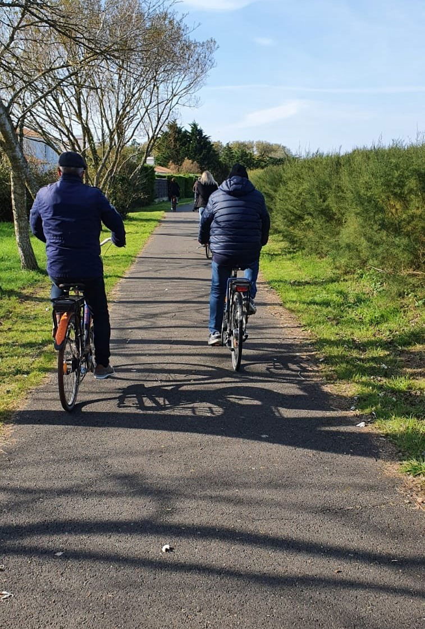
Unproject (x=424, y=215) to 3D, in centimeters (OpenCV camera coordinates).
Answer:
(320, -149, 863)

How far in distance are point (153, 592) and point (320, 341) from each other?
5.04m

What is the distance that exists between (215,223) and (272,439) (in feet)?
9.18

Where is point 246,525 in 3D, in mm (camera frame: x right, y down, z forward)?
(193, 1189, 3215)

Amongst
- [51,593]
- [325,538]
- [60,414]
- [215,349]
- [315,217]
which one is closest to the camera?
[51,593]

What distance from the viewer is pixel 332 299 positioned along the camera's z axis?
32.1ft

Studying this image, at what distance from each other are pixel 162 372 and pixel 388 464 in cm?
272

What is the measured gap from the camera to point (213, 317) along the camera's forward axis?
22.5ft

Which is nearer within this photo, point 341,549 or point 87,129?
point 341,549

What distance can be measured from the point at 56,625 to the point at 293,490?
1.69 m

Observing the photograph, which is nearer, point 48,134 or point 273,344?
point 273,344

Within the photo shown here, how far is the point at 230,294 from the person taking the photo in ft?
21.4

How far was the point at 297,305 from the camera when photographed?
949 centimetres

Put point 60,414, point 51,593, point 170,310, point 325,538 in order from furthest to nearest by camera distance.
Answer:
point 170,310 → point 60,414 → point 325,538 → point 51,593

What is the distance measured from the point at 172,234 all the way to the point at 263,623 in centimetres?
2058

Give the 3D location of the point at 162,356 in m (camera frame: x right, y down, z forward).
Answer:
(-0.58, 0.48, 6.65)

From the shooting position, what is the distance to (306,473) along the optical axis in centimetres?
388

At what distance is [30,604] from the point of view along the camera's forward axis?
8.42ft

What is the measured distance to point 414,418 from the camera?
4750mm

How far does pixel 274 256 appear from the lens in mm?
16188

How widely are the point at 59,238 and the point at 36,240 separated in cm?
1647

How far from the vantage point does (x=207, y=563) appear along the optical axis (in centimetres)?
286

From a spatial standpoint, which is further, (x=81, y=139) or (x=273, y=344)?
(x=81, y=139)
